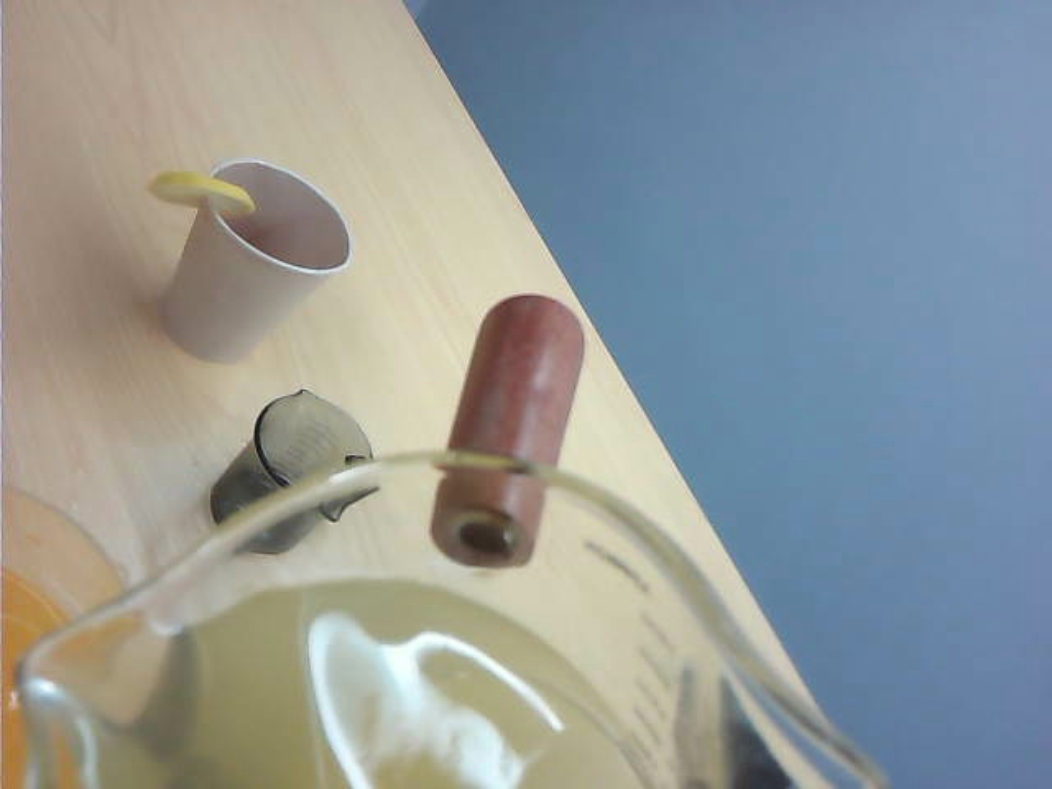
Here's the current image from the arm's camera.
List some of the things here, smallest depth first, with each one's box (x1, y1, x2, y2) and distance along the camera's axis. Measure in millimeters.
- yellow lemon slice: [148, 171, 256, 215]; 332 mm
- white paper cup: [161, 159, 352, 362]; 364 mm

